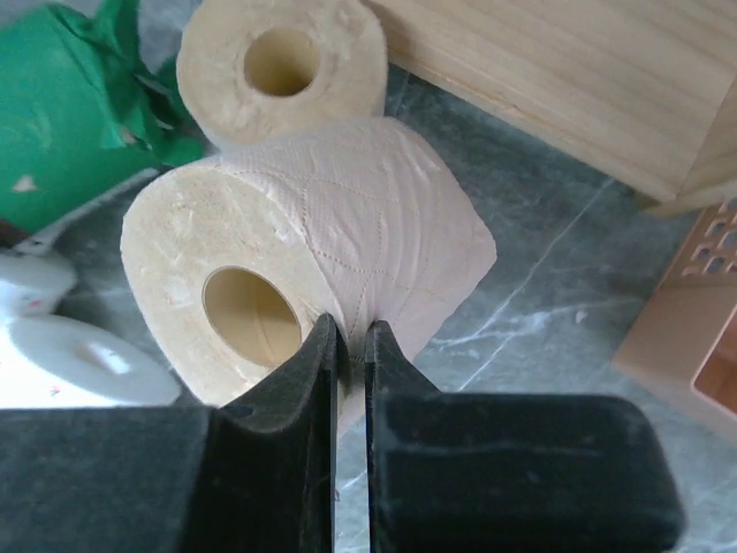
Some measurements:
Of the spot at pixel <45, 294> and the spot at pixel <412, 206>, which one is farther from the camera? The spot at pixel <45, 294>
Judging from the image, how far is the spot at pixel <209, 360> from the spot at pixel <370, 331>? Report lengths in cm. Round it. About 8 centimetres
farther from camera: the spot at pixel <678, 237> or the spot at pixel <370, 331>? The spot at pixel <678, 237>
